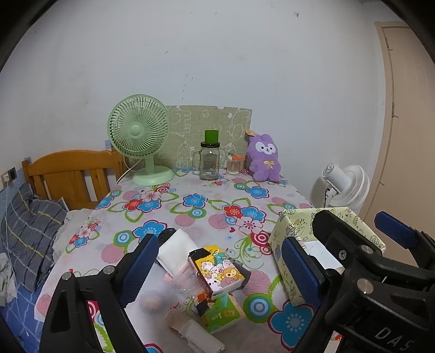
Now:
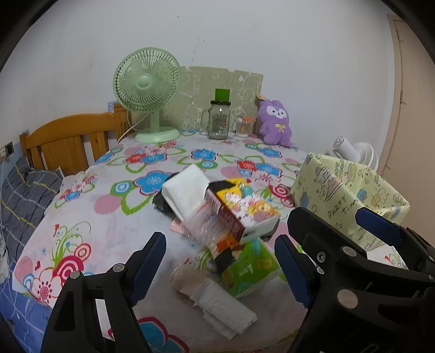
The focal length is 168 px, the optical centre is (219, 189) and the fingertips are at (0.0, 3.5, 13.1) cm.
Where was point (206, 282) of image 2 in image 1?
[190, 322]
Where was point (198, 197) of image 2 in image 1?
[183, 260]
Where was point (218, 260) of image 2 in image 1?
[198, 307]
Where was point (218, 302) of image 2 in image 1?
[197, 336]
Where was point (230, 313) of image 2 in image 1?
[206, 344]
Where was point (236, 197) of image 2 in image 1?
[209, 265]
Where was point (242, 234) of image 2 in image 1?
[212, 294]
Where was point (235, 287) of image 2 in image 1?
[209, 326]
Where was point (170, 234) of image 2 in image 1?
[164, 283]
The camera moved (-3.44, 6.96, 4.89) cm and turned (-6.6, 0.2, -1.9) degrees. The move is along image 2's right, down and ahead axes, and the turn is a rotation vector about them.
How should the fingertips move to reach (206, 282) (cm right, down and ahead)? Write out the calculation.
In image 1: (190, 322)
Lens distortion: too large to triangulate
Depth ≈ 14.4 cm
Right of the camera ≈ -1.2 cm
Down from the camera ≈ 9.0 cm
From the fingertips = (right, down, depth) - fingertips = (-1.2, 9.0, 14.4) - (0.0, 3.5, 13.1) = (-1.2, 5.5, 1.3) cm
Is that point where the fingertips would close? no
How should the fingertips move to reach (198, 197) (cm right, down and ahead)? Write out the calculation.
In image 1: (183, 260)
Lens distortion: too large to triangulate
Depth ≈ 20.2 cm
Right of the camera = (x - centre x) · depth / focal length = (198 - 219) · 20.2 / 168 = -2.5 cm
Down from the camera = (y - centre y) · depth / focal length = (197 - 189) · 20.2 / 168 = 1.0 cm
From the fingertips = (right, down, depth) - fingertips = (-2.5, 1.0, 20.2) - (0.0, 3.5, 13.1) = (-2.5, -2.5, 7.1) cm
Is that point where the fingertips would close? no
